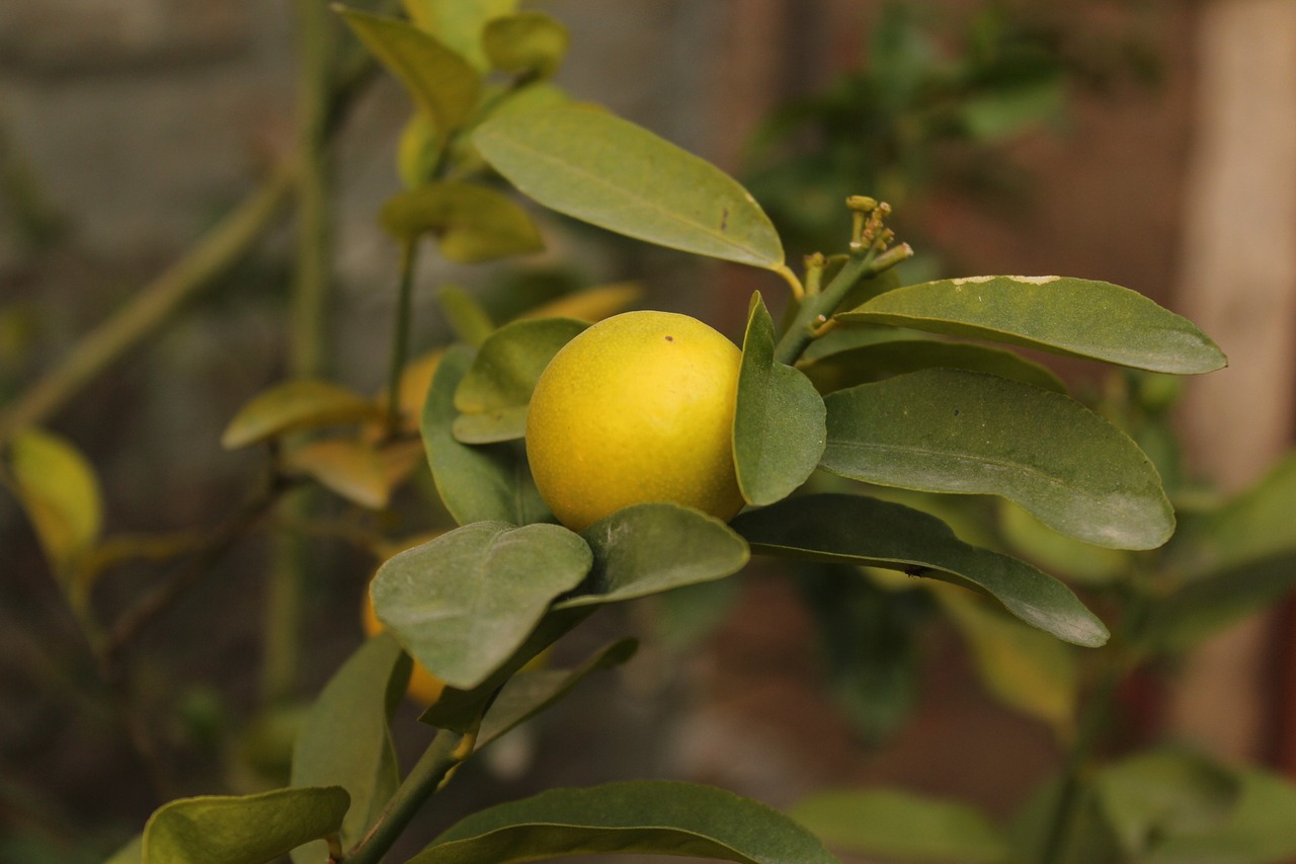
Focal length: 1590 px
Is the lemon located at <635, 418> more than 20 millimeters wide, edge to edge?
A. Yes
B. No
A
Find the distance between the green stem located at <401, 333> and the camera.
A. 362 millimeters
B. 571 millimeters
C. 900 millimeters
A
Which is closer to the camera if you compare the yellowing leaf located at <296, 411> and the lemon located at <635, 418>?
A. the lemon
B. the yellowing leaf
A
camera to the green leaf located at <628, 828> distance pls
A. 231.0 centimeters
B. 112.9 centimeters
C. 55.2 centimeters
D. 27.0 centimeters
D
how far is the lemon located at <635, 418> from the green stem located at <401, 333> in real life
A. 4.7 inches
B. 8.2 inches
A
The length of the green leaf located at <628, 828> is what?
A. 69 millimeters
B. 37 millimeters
A
